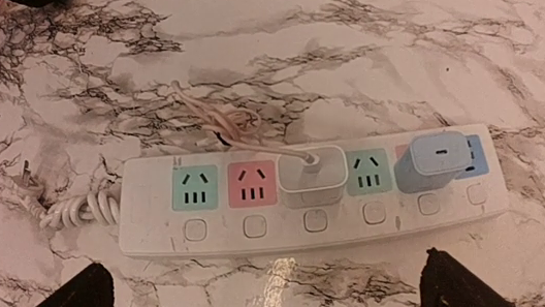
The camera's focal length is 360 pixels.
In a mirror-image copy of this picture, where would the power strip near (x=203, y=204) be relative to the white plug near (x=316, y=183): right or left? Return JSON.
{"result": "right"}

Would a right-to-left scan of this photo reach the white plug near (x=316, y=183) before the power strip near (x=203, y=204)? Return JSON.
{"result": "yes"}

